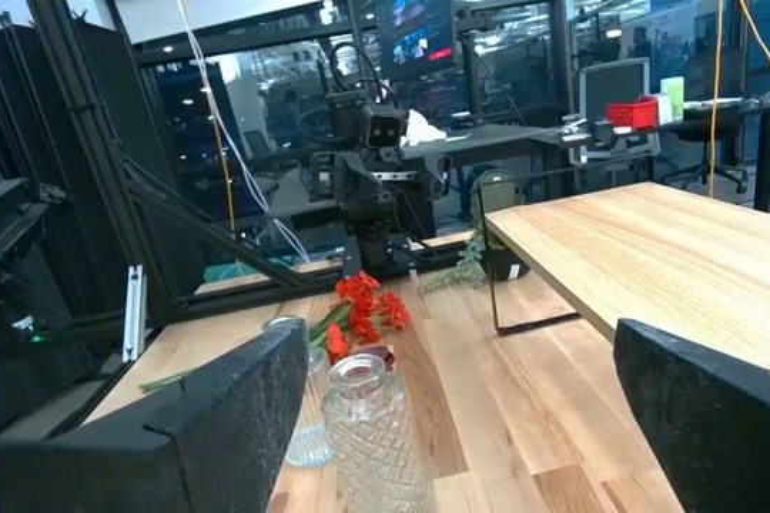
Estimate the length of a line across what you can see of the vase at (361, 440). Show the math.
True span ≈ 4.9 cm
Edges: (334, 448), (411, 428)
Span in the image = sqrt((411 - 334)^2 + (448 - 428)^2) = 80 px
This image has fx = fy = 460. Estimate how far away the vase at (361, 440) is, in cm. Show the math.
Distance = focal length * true span / span in the image = 460 * 4.9 / 80 = 28.2 cm
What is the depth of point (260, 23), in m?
3.29
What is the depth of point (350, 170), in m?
0.54
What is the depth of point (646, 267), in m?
0.32
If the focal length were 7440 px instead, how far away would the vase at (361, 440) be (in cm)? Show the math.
Distance = focal length * true span / span in the image = 7440 * 4.9 / 80 = 455.7 cm
